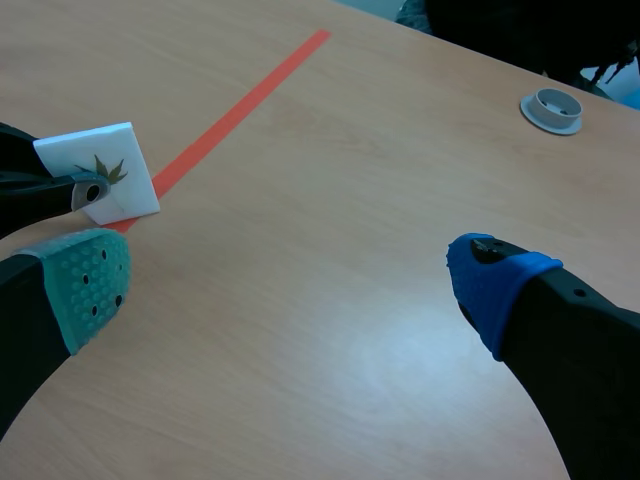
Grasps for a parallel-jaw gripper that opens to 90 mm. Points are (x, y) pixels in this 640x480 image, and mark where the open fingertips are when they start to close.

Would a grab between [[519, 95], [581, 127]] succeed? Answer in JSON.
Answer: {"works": true}

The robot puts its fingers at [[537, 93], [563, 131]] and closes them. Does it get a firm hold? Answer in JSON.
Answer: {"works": true}

